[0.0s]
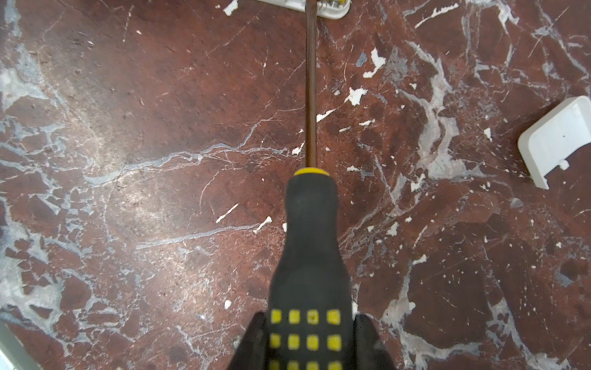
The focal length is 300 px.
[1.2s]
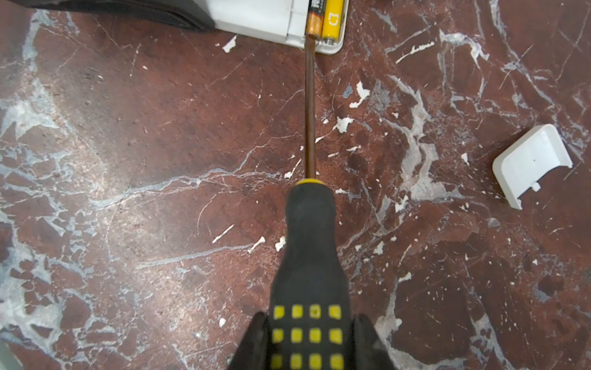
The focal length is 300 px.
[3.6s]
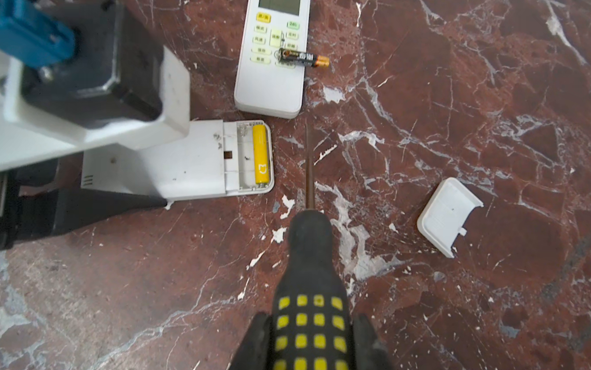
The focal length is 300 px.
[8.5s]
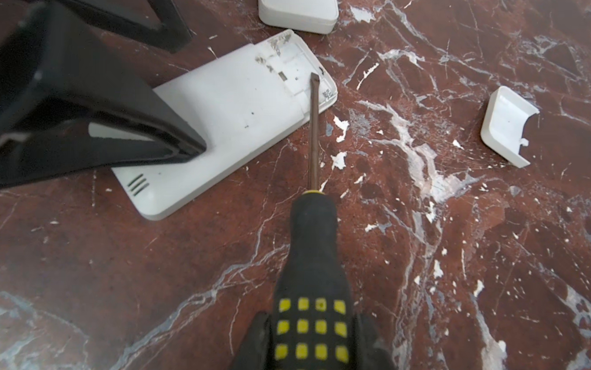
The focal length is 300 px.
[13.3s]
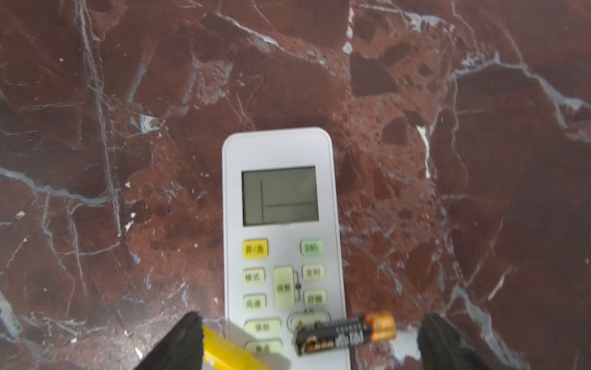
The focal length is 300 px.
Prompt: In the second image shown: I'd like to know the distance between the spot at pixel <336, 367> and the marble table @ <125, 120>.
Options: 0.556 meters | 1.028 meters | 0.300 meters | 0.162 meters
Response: 0.162 meters

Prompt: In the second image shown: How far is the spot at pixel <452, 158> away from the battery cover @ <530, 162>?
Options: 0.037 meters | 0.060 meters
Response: 0.060 meters

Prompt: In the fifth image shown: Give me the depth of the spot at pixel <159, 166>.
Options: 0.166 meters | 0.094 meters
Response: 0.166 meters

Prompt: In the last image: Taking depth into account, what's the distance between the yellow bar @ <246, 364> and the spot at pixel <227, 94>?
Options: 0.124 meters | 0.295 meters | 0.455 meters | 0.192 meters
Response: 0.124 meters

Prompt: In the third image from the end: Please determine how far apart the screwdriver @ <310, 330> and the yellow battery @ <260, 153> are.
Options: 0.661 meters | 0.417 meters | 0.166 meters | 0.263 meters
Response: 0.166 meters

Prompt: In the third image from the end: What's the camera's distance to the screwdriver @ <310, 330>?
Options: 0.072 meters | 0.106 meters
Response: 0.072 meters

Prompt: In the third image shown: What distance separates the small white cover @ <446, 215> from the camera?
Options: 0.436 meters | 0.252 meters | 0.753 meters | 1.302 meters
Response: 0.252 meters

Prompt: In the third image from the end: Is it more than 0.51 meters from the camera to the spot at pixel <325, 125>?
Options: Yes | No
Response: No

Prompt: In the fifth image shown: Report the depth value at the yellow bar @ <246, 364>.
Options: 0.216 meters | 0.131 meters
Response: 0.131 meters

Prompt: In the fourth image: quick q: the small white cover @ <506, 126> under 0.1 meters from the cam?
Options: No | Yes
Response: No

